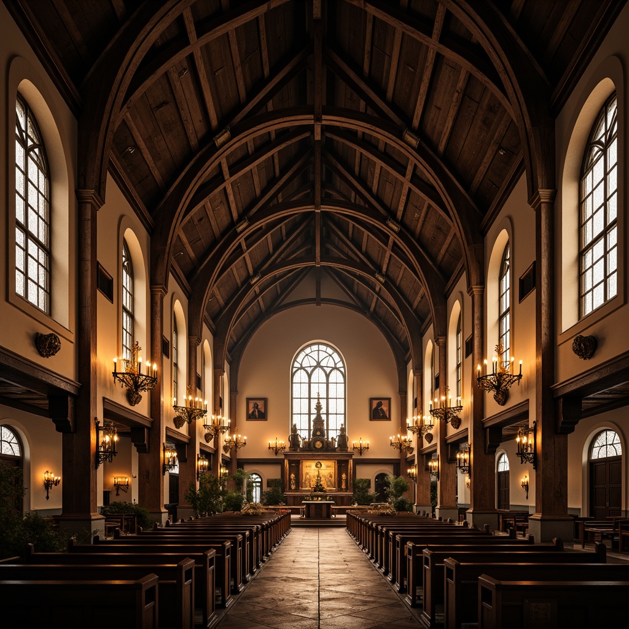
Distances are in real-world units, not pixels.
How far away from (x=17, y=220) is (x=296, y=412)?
30.9 metres

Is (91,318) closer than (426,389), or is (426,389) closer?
(91,318)

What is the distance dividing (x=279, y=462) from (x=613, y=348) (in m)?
30.7

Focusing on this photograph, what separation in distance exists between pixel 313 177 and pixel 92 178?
1720cm

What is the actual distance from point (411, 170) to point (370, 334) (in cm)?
2015

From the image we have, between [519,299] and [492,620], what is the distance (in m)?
11.9

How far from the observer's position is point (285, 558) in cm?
1738

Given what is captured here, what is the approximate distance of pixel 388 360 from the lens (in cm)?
4197

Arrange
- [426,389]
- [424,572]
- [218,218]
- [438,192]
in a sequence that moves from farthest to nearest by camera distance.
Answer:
[426,389]
[218,218]
[438,192]
[424,572]

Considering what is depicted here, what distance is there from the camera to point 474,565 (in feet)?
25.9

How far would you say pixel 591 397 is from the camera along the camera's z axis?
15.9m

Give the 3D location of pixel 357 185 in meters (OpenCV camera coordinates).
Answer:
(1.57, -4.70, 27.67)

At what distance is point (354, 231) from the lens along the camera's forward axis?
3394 centimetres

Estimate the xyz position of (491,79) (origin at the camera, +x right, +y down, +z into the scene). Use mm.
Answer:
(3666, -4861, 15742)

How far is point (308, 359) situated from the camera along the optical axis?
42469mm

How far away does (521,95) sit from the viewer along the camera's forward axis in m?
14.8

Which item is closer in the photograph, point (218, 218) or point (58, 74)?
point (58, 74)

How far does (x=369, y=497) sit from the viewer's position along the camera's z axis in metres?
36.3

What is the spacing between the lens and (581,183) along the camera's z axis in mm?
14461

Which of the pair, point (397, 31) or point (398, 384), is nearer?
point (397, 31)

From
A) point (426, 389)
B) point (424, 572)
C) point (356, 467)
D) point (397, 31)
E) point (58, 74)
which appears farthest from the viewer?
point (356, 467)

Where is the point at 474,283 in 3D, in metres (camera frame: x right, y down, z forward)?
(4.57, -0.89, 21.72)

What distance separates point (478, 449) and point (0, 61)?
1590cm
